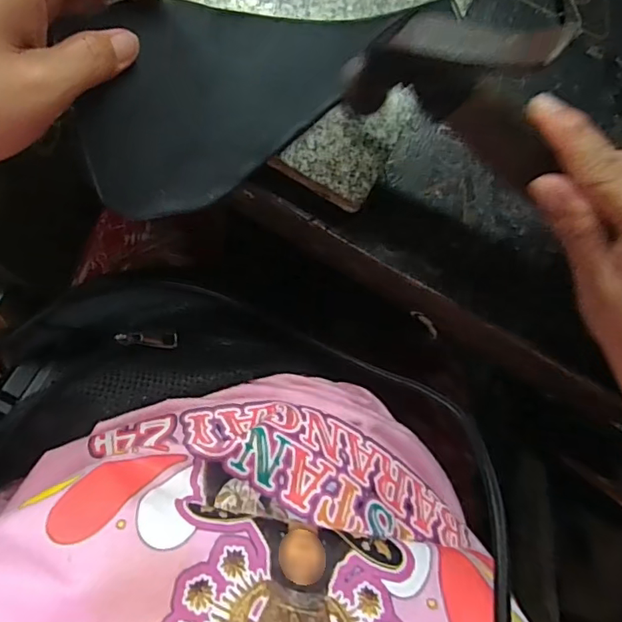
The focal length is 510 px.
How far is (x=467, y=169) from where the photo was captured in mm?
309

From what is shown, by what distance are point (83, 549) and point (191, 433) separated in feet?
0.325

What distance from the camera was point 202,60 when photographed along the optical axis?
23.2cm

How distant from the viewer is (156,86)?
0.725 ft

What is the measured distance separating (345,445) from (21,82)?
0.258 meters

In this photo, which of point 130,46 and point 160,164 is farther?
point 160,164

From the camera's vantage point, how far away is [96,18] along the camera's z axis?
0.643ft

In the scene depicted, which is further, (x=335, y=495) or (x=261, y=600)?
(x=335, y=495)

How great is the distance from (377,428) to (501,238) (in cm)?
14.2

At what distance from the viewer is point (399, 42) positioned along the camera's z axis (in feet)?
0.682

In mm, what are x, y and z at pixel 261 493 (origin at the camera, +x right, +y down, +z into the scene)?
(-29, 95, 284)

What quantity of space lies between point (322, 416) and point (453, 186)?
0.523 ft

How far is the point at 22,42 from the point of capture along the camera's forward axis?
0.163m

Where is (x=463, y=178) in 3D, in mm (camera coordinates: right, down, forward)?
(88, -81, 308)

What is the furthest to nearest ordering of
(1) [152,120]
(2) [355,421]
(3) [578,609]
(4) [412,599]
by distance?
(3) [578,609] > (2) [355,421] > (4) [412,599] > (1) [152,120]

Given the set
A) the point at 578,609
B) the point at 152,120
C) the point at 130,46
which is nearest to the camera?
the point at 130,46

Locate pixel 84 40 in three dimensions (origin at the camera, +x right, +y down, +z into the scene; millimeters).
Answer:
(-92, -109, 182)

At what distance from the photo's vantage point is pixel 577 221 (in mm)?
244

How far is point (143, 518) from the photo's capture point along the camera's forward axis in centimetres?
22.6

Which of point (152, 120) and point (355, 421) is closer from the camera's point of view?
point (152, 120)

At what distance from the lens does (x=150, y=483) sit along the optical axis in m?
0.255

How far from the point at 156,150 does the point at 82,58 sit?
2.21 inches

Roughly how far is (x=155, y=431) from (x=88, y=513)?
75mm
